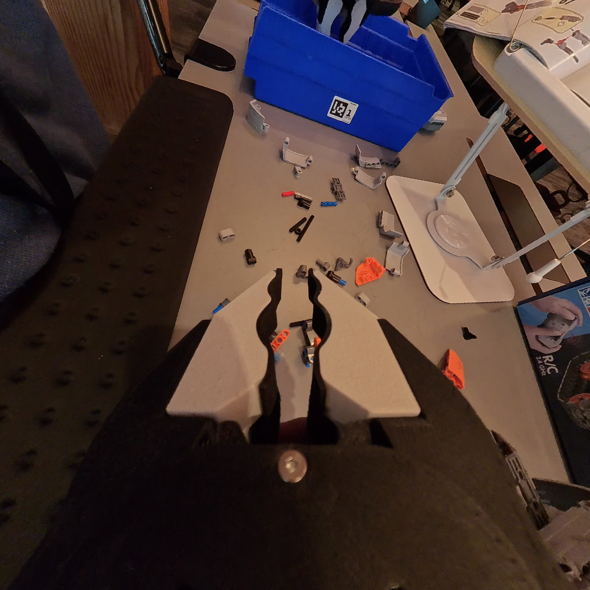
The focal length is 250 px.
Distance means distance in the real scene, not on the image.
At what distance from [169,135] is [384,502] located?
0.341 meters

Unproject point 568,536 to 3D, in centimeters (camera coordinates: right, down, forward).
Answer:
(14.5, 12.8, 13.1)

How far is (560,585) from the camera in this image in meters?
0.039

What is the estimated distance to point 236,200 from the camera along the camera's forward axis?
0.935 ft

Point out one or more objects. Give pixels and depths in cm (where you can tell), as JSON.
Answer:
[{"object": "small grey connector", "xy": [301, 271]}, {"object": "booklet", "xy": [526, 19], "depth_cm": 24.4}, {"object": "grey table", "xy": [255, 178], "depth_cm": 31.0}, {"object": "white tray", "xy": [415, 204], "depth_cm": 38.8}, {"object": "black studded mat", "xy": [127, 223], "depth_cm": 21.1}, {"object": "bin", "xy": [319, 73], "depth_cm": 34.3}]

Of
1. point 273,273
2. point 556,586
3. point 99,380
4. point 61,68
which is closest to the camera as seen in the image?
point 556,586

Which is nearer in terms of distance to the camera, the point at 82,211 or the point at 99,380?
the point at 99,380

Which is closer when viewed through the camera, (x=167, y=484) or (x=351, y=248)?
(x=167, y=484)

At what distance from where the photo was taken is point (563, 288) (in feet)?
1.017

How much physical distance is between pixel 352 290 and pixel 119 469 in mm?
254

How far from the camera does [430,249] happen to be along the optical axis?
35.2 cm

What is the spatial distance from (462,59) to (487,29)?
2.559 meters

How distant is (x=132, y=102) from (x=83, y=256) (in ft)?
2.078

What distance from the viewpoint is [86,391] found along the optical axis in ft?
0.508

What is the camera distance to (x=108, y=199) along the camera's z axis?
0.703ft

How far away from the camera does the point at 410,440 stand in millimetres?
58

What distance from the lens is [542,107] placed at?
9.05 inches

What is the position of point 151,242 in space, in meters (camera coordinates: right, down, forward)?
(-0.122, -0.044, 0.210)
